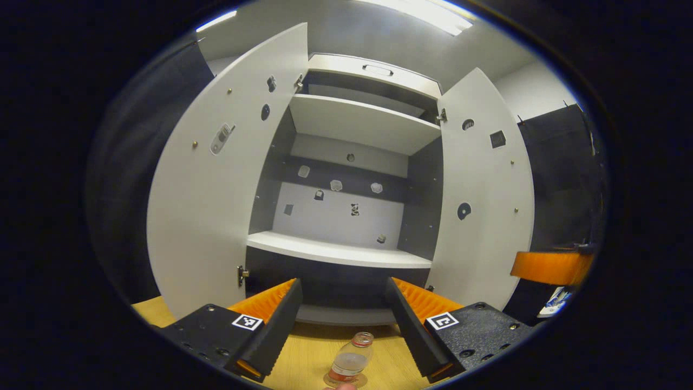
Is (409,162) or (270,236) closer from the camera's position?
(270,236)

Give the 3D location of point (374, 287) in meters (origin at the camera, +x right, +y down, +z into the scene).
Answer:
(0.116, 0.411, 0.601)

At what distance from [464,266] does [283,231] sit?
0.588m

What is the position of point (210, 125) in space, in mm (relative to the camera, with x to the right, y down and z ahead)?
(-167, -101, 147)

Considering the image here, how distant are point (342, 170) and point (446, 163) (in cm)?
38.3

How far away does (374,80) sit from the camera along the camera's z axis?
1.522 feet

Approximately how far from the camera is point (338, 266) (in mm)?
591

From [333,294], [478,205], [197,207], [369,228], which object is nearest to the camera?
[197,207]

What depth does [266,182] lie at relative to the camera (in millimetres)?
450

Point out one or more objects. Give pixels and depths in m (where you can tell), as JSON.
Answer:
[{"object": "handle", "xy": [377, 69], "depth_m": 0.459}, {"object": "small clear bottle", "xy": [351, 362]}]

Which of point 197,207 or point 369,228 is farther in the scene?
point 369,228

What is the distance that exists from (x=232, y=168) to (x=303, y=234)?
1.450 feet

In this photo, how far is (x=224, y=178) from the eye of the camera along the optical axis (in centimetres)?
21.6

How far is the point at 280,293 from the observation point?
11.2 centimetres

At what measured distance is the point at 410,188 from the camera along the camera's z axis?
2.138 feet

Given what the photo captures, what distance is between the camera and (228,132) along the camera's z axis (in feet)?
0.629

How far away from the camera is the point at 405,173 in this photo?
2.308ft

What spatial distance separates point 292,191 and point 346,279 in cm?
43.1
